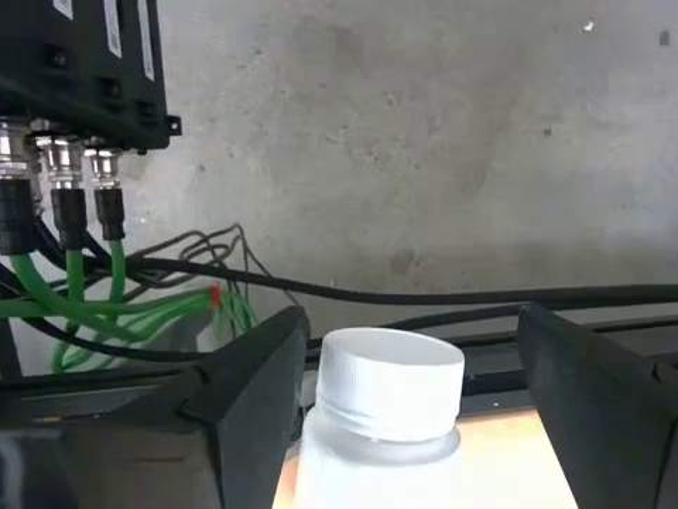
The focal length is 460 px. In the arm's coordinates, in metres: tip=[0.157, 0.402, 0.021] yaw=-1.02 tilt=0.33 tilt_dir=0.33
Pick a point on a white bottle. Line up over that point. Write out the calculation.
White bottle: at (377, 458)
Spot straight below the gripper: (413, 317)
Error right in the picture ~ -0.011 m
Error up in the picture ~ -0.031 m
Picture right, in the arm's axes = (cos(yaw), sin(yaw)) = (cos(-1.02), sin(-1.02)) = (0.523, -0.852)
Picture up, in the arm's axes = (-sin(yaw), cos(yaw)) = (0.852, 0.523)
Move = error right * picture right + error up * picture up = -0.011 * (0.523, -0.852) + (-0.031) * (0.852, 0.523) = (-0.032, -0.007) m
Goal = tip + move = (0.157, 0.402) + (-0.032, -0.007) = (0.125, 0.395) m
Length of the move = sqrt((-0.032)**2 + (-0.007)**2) = 0.033 m
Lined up before the move (within 0.02 m)? 0.033 >= 0.02, so no
